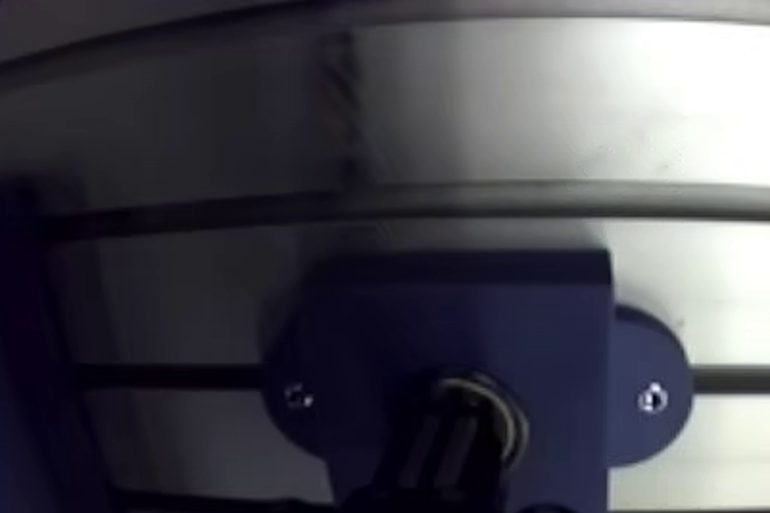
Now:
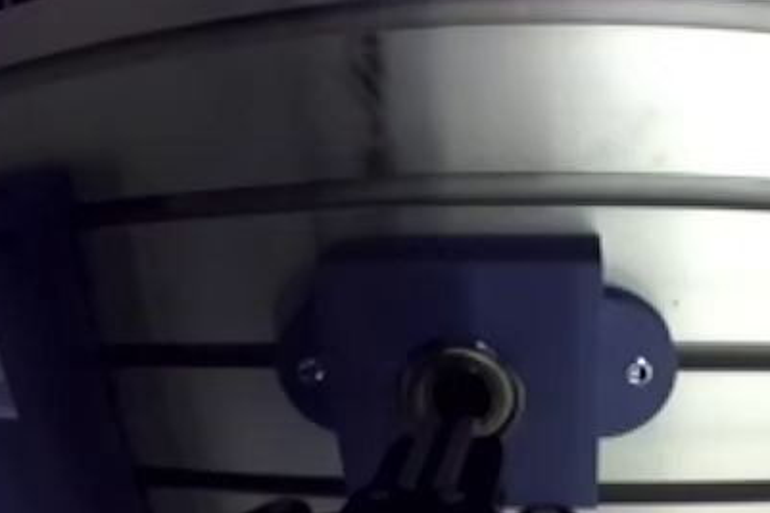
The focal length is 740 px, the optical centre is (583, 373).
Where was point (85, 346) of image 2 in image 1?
[56, 368]
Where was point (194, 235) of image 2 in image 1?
[165, 250]
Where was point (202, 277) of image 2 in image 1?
[175, 295]
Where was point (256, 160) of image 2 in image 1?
[227, 170]
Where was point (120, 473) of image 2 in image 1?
[97, 498]
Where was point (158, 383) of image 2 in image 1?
[134, 405]
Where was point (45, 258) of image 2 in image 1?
[10, 277]
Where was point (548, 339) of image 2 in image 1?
[542, 367]
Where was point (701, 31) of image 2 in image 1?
[711, 26]
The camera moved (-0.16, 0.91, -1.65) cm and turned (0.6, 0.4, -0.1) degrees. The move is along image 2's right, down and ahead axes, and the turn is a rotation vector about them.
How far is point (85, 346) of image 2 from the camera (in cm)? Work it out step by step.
In image 1: (56, 368)
Lens distortion: too large to triangulate
Estimated depth ≈ 20.4 cm
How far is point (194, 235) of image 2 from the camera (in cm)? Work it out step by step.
In image 1: (165, 250)
Lens distortion: too large to triangulate
Estimated depth ≈ 19.8 cm
